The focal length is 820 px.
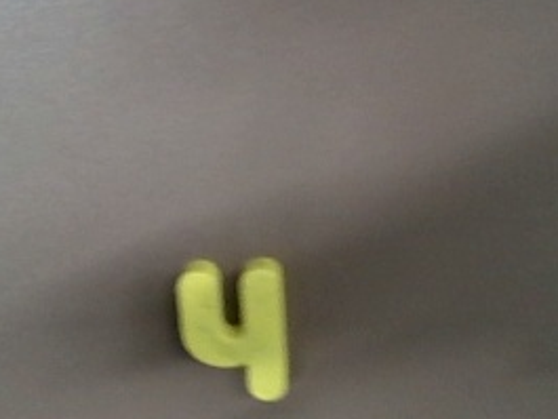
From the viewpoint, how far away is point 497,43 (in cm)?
17.3

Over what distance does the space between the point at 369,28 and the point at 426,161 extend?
0.03m

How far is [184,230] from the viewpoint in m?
0.19

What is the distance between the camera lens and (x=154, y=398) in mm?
204

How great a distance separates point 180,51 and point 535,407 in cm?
11.9

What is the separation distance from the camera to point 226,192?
186 mm

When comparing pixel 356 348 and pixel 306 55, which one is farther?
pixel 356 348

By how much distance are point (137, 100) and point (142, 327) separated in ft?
0.18

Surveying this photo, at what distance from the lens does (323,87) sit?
0.582ft

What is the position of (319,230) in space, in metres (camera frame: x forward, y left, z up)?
(0.188, -0.009, -0.005)

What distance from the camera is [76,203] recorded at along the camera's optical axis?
187mm

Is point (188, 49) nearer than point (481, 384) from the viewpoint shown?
Yes

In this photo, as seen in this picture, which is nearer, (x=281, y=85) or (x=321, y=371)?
(x=281, y=85)

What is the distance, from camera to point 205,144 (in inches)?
7.17

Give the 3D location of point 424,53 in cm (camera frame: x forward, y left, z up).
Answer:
(17.4, -3.1, 3.4)

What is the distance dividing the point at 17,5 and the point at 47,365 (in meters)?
0.09

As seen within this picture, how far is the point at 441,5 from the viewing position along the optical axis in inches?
6.73

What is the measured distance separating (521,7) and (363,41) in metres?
0.03

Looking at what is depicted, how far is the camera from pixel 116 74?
0.582ft

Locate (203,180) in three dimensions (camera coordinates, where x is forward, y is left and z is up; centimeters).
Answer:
(18.5, 1.7, 0.7)
